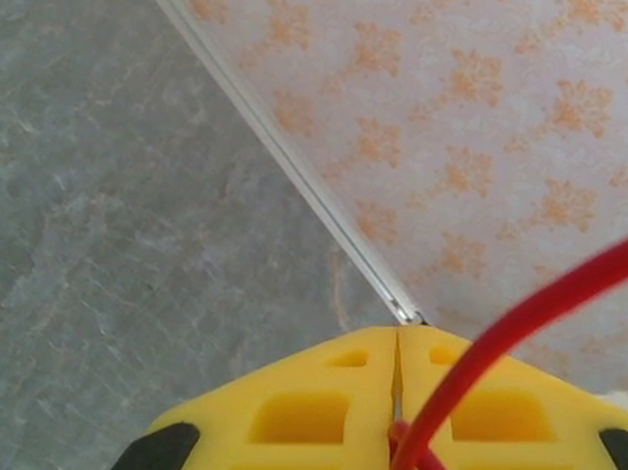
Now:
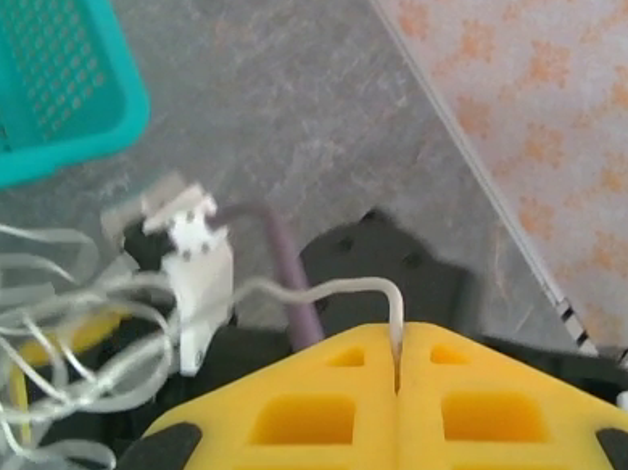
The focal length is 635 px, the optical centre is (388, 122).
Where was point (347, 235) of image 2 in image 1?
moved
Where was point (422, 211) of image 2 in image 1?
[239, 259]
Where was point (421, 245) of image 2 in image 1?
moved
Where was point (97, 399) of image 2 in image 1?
out of view
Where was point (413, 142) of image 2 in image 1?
[218, 168]
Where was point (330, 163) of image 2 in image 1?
[103, 226]
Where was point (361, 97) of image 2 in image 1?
[141, 121]
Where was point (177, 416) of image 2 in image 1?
on the gripper
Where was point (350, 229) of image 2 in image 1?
moved
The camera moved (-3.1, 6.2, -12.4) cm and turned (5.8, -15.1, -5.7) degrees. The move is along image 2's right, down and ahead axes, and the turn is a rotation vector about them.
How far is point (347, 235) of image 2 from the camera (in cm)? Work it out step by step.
Same point in image 1: it moved, so can't triangulate
Depth by eye ≈ 24.2 cm
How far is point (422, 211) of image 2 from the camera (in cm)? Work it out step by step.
Same point in image 1: (239, 259)
Lens distortion: small
Corrected for the turn = (239, 259) rotated by (-5.8, 15.1, 5.7) degrees = (391, 316)
Disparity in y = 316 - 211 = 105 px
Pixels from centre = 316 - 122 = 194 px
Depth = (focal length · move down - pixels from centre · move ahead) / disparity = (635 · 6.2 - 194 · (-12.4)) / 105 = (3937 - (-2405.6)) / 105 = 6342.6 / 105 = 60.4 cm
